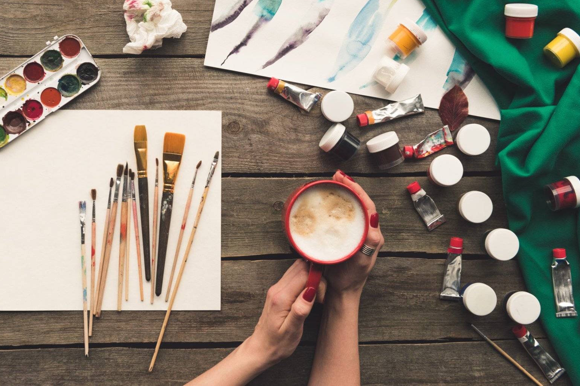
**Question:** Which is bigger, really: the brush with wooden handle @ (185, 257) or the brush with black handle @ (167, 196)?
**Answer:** The brush with wooden handle

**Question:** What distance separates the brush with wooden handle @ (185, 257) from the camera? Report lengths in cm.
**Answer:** 59.3 cm

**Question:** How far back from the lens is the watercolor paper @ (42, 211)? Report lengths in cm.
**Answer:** 59.4 cm

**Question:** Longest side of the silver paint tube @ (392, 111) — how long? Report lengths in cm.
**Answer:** 7.5 cm

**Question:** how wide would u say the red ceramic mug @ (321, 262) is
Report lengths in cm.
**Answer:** 7.8 cm

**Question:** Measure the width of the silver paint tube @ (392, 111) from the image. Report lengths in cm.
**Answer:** 1.7 cm

